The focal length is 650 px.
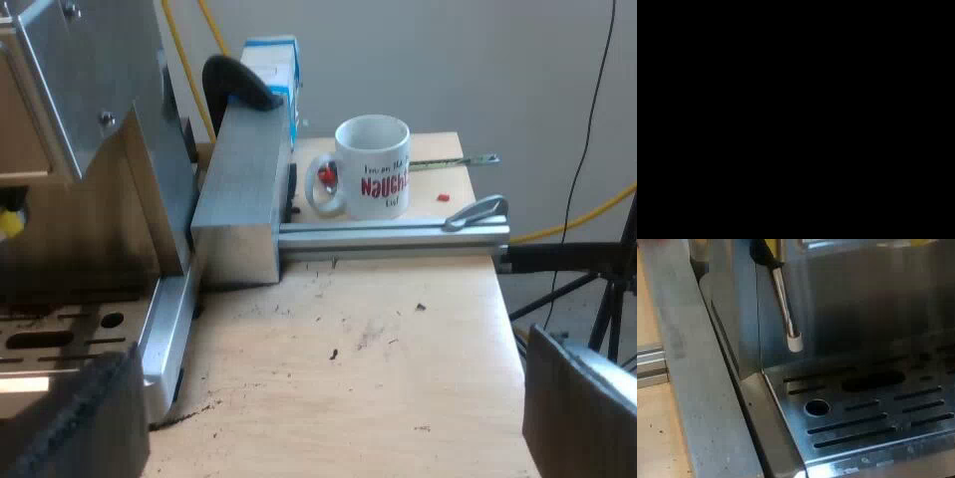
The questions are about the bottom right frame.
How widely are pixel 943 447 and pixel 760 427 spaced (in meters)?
0.138

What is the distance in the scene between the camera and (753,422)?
515mm

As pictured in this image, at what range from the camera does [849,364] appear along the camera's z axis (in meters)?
0.563

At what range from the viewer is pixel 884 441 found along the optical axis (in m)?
0.492

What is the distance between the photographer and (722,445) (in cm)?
49.5

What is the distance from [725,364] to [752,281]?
0.103 m

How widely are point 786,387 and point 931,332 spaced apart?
0.483ft

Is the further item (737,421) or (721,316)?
(721,316)

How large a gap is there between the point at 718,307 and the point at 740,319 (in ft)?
0.303

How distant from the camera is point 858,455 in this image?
482 mm

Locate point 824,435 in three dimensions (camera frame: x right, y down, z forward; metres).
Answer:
(0.022, 0.059, 0.497)

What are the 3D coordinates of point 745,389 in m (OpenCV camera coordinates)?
(-0.043, 0.026, 0.545)

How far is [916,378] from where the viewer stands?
0.549m

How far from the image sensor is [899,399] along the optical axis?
53.0 centimetres

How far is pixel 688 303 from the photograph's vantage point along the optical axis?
645 mm

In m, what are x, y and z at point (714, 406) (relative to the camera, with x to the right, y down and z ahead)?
(-0.067, 0.039, 0.529)

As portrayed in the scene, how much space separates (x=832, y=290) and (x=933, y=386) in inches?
4.44

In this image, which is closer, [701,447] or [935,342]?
[701,447]

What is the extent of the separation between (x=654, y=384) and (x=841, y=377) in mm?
191

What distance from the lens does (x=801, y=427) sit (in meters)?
0.503
